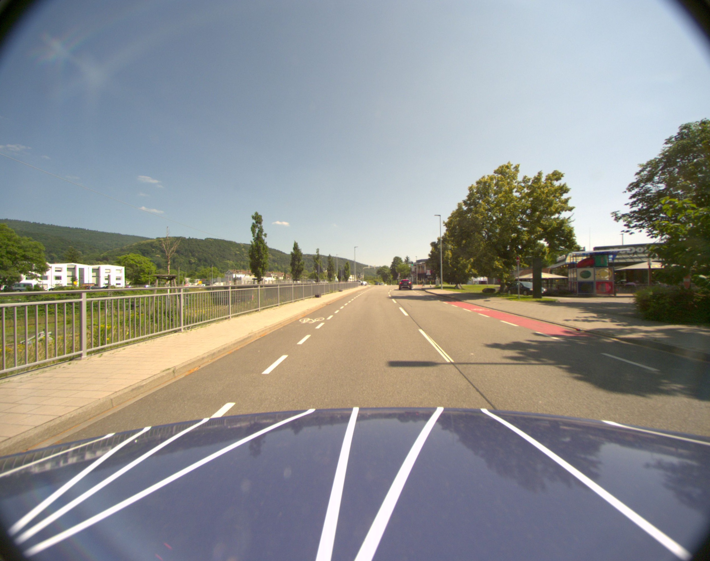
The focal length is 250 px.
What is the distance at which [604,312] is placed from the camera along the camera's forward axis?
12.0 m

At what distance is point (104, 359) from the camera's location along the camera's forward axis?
17.1 ft

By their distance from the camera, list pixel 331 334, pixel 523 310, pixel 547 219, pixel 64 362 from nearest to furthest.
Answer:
pixel 64 362 < pixel 331 334 < pixel 523 310 < pixel 547 219

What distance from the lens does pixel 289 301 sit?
16233 millimetres

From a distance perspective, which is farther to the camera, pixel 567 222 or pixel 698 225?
pixel 567 222

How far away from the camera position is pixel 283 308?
46.4 ft

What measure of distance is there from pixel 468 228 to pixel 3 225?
313ft

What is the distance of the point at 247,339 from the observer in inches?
276

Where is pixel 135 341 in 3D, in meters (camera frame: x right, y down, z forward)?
(-6.07, 1.58, 6.83)

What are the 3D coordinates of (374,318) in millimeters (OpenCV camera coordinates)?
(769, 1526, 10833)

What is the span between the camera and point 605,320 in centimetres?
918

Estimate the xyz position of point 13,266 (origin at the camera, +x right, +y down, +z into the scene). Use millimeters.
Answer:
(-77212, -3666, 56139)

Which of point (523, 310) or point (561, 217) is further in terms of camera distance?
point (561, 217)

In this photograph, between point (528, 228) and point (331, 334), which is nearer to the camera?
point (331, 334)

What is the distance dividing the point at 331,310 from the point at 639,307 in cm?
1253

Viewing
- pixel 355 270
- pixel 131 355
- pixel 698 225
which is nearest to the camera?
pixel 131 355

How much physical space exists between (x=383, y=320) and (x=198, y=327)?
677 cm

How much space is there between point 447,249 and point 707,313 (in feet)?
105

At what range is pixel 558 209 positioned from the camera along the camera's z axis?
60.8 feet

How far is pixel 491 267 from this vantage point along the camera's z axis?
18.5 m

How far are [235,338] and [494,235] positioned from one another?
788 inches

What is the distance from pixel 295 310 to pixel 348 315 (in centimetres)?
312

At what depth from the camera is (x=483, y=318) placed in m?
10.6
